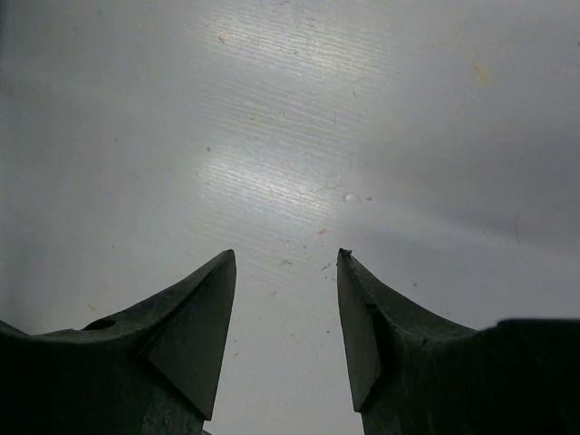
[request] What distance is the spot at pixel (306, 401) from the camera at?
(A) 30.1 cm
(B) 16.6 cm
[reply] A
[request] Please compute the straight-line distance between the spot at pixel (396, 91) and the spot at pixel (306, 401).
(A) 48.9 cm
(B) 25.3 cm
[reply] B
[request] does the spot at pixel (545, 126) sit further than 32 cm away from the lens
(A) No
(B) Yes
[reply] A
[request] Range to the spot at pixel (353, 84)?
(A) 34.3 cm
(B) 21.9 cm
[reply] B
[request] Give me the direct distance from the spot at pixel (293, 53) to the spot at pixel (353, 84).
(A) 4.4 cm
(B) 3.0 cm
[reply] A
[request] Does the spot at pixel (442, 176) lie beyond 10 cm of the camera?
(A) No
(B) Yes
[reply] B
